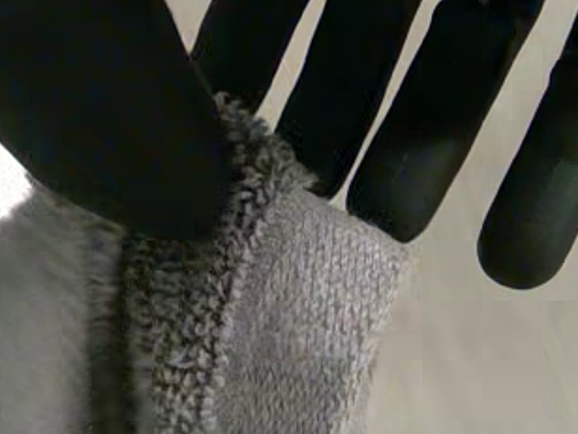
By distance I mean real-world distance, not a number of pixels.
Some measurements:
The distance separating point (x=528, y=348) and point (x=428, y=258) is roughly 113 millimetres.
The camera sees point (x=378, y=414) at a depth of 618 millimetres.
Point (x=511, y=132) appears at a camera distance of 650 millimetres.
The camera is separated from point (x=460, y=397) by 599 millimetres.
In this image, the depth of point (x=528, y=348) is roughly 592 millimetres.
